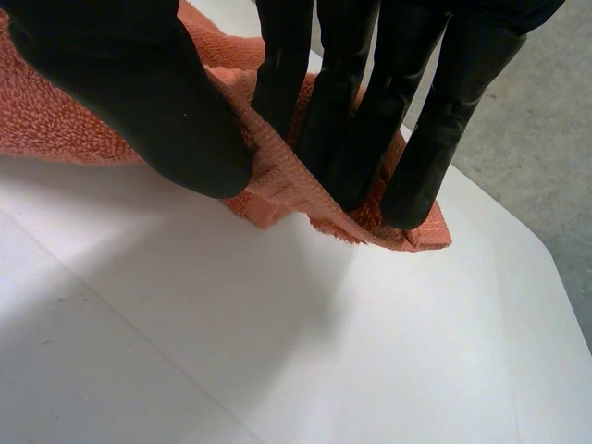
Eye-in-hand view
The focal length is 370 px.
Question: what depth is the spot at x=261, y=420 at
Tell me briefly.
Answer: I'd estimate 5.3 in.

Question: Could you estimate how far the spot at x=515, y=70 is from the camera? Tell me briefly.
Answer: That's 19.7 in.

Question: Depth to the spot at x=590, y=146, please. Tell me briefly.
Answer: Roughly 19.8 in.

Question: depth of the spot at x=479, y=221
Tell me briefly.
Answer: Around 17.7 in.

Question: Is the spot at x=543, y=313 or the spot at x=549, y=182 the nearer one? Tell me briefly.
Answer: The closer one is the spot at x=543, y=313.

Question: camera to the spot at x=401, y=334 distance pls
Tell me briefly.
Answer: Its depth is about 8.3 in.

Question: The spot at x=590, y=146 to the spot at x=515, y=70, how far? Tell me briefly.
Answer: That's roughly 5.8 in.

